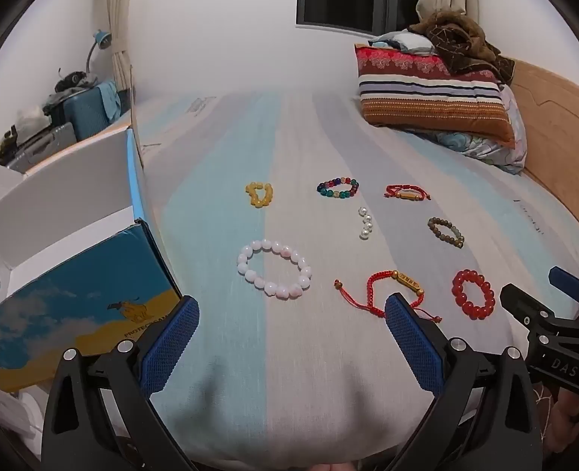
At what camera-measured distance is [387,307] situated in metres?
0.106

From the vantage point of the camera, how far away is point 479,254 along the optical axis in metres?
0.256

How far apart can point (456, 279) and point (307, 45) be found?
49.50 inches

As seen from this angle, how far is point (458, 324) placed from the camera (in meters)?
0.180

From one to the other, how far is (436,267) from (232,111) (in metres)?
0.869

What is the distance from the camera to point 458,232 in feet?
0.934

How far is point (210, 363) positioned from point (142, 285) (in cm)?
8.1

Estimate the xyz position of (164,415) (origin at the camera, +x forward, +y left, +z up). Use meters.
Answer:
(0.117, 0.096, -0.138)

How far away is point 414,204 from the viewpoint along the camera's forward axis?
336 millimetres

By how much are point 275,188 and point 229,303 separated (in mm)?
201

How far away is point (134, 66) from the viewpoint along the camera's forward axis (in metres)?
0.840

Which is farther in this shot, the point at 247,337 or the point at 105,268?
the point at 247,337

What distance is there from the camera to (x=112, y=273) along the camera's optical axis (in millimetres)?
112

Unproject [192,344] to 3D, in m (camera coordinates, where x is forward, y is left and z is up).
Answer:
(0.167, 0.082, -0.091)

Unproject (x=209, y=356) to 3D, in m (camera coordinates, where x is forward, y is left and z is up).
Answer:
(0.161, 0.065, -0.098)

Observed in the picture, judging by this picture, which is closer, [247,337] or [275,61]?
[247,337]

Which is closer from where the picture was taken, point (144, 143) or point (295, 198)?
point (295, 198)

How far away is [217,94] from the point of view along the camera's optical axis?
3.264ft

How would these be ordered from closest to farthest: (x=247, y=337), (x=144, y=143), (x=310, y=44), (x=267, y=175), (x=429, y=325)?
(x=429, y=325)
(x=247, y=337)
(x=267, y=175)
(x=144, y=143)
(x=310, y=44)

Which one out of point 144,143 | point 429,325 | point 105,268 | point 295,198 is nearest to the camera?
point 429,325

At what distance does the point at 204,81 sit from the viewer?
99.3 centimetres

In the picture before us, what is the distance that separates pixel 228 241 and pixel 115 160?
0.682ft

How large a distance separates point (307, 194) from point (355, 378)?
0.840 feet
